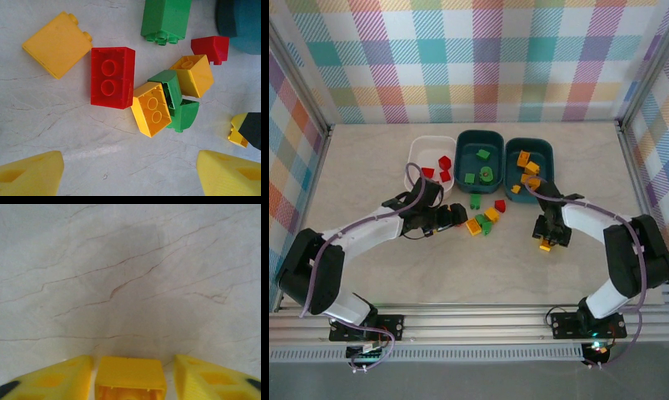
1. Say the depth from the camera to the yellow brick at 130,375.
74 mm.
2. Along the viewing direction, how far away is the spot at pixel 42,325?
86 mm.
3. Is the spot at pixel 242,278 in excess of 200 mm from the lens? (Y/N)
N.
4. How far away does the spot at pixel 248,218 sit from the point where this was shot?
70 mm.
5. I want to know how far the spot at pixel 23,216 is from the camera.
70 mm.
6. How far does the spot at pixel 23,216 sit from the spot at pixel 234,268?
99 mm.
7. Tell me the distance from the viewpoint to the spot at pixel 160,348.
90 mm.
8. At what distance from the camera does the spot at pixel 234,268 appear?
76 mm.
